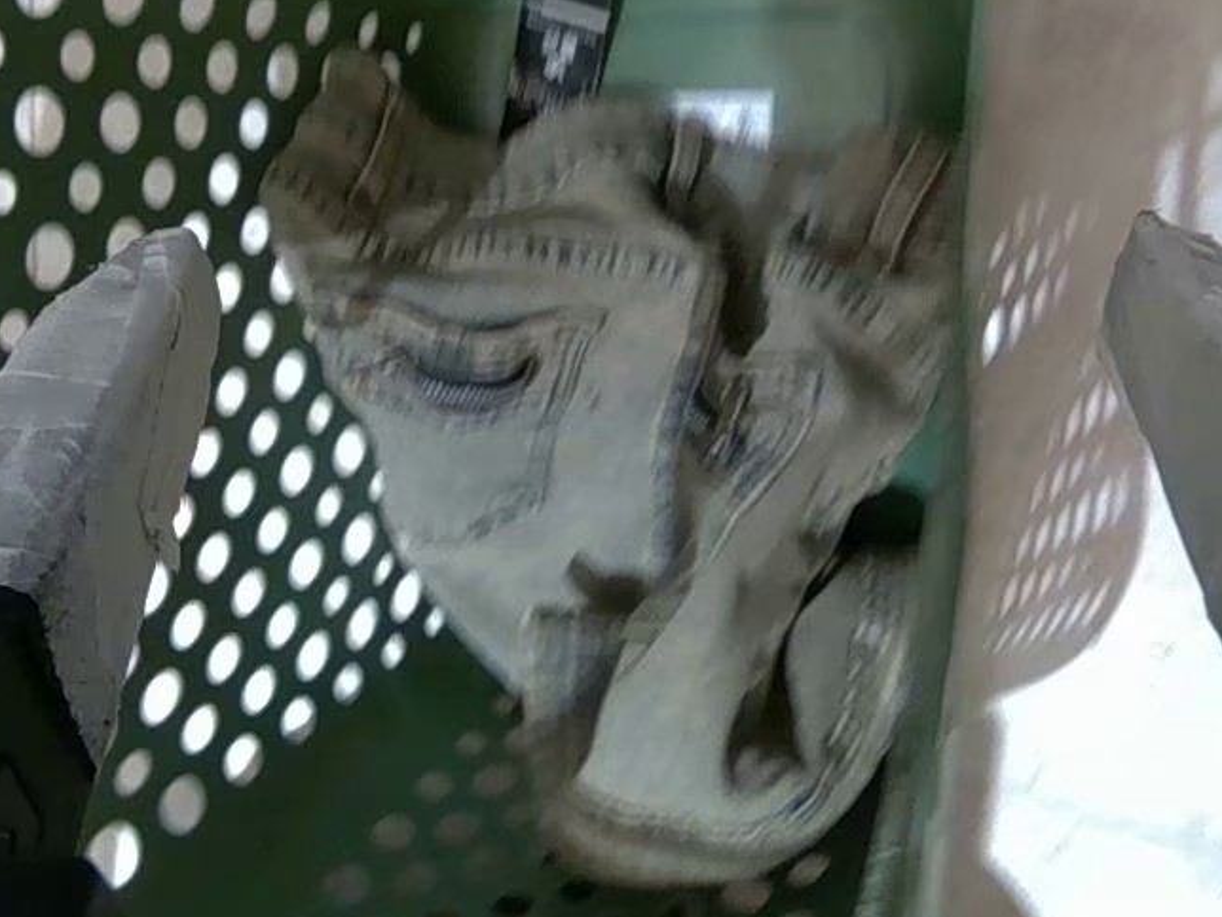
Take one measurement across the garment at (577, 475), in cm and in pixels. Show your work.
Physical size ≈ 25.8 cm
Endpoints: (537, 786), (627, 101)
Apparent size = sqrt((627 - 537)^2 + (786 - 101)^2) = 691 px
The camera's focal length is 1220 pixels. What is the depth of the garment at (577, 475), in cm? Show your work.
Distance from the camera = focal length * physical size / apparent size = 1220 * 25.8 / 691 = 45.6 cm
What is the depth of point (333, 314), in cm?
44.5
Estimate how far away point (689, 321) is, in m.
0.445
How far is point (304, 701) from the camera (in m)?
0.466
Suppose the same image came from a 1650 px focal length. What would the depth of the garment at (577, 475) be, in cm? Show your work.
Distance from the camera = focal length * physical size / apparent size = 1650 * 25.8 / 691 = 61.6 cm
